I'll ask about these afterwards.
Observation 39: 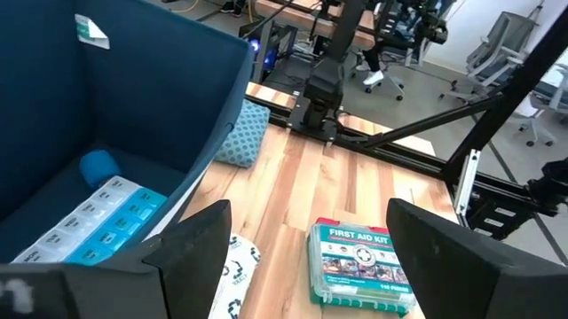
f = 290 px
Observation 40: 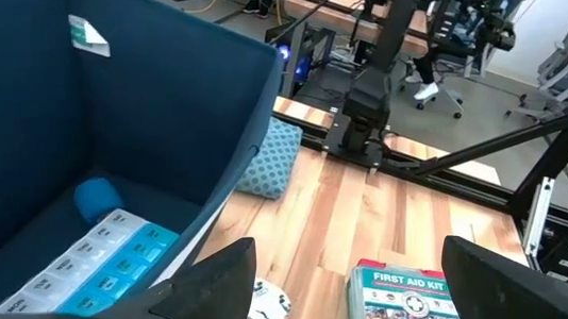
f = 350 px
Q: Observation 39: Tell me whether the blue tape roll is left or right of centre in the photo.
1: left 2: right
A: 1
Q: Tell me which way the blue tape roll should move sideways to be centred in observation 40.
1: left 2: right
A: 2
